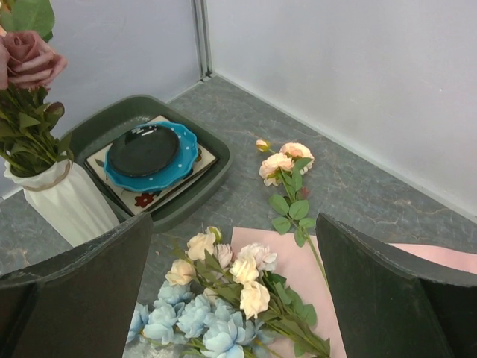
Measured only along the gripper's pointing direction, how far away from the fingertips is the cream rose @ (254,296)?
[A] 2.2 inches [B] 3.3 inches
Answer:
A
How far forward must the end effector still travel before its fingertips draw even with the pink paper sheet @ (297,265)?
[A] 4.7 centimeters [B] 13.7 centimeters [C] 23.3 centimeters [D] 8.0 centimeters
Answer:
B
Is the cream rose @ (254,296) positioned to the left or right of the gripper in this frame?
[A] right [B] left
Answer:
A
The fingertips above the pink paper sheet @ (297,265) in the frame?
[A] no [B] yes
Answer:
B
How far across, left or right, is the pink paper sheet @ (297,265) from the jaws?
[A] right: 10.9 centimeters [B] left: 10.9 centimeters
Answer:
A
